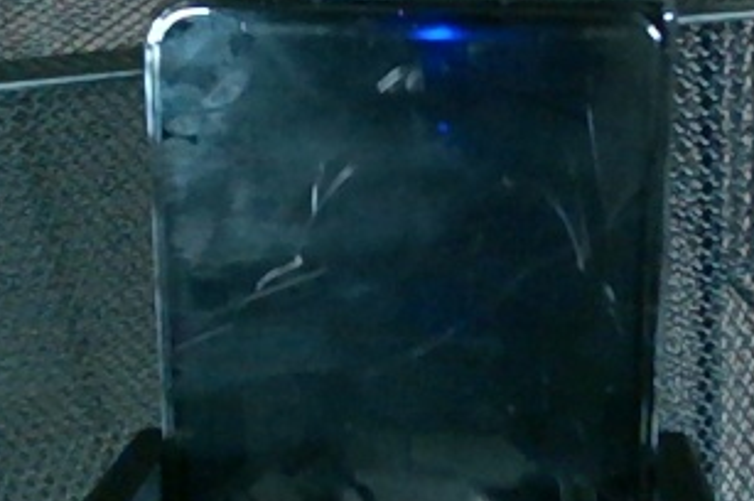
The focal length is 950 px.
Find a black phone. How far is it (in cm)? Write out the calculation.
Pixel: (408, 187)
Edge pixels: (162, 349), (648, 355)
Size in the image = √((648 - 162)² + (355 - 349)²) = 486 px
Actual size ≈ 7.3 cm
Depth = focal length × actual size / size in the image = 950 × 7.3 / 486 = 14.3 cm
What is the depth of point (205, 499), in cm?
14.4
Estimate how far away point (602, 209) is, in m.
0.138
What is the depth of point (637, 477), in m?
0.142
